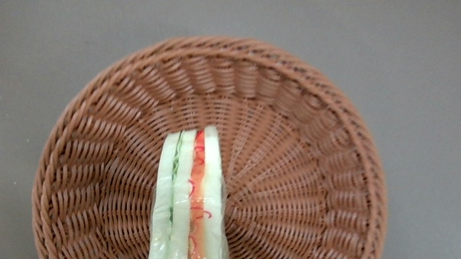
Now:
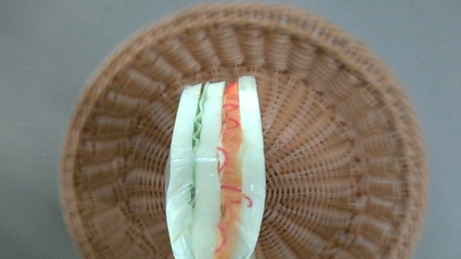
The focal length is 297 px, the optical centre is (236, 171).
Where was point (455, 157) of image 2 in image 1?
[407, 172]
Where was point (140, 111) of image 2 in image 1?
[116, 136]
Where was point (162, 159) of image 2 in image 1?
[138, 182]
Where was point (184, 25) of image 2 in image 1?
[160, 54]
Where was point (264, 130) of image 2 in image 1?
[237, 151]
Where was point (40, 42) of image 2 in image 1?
[16, 72]
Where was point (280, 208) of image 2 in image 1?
[255, 226]
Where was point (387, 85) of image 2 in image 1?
[344, 105]
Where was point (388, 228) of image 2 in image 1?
[355, 238]
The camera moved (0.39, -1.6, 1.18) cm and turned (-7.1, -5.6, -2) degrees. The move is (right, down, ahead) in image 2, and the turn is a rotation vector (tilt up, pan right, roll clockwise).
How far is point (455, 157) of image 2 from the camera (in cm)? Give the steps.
In image 1: (407, 172)
Lens distortion: small
Without the rotation = (407, 172) rotated by (7.1, 5.6, 2) degrees = (450, 141)
Disparity in y = 141 - 157 = -16 px
Pixels from centre = 141 - 171 = -30 px
Depth = (focal length * move down - pixels from centre * move ahead) / disparity = (297 * (-1.6) - (-30) * 1.18) / (-16) = (-475.2 - (-35.4)) / (-16) = -439.8 / (-16) = 27.5 cm
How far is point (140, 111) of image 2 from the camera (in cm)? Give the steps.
In image 1: (116, 136)
Lens distortion: small
Without the rotation = (116, 136) rotated by (7.1, 5.6, 2) degrees = (148, 96)
Disparity in y = 96 - 111 = -15 px
Pixels from centre = 96 - 171 = -75 px
Depth = (focal length * move down - pixels from centre * move ahead) / disparity = (297 * (-1.6) - (-75) * 1.18) / (-15) = (-475.2 - (-88.5)) / (-15) = -386.7 / (-15) = 25.8 cm
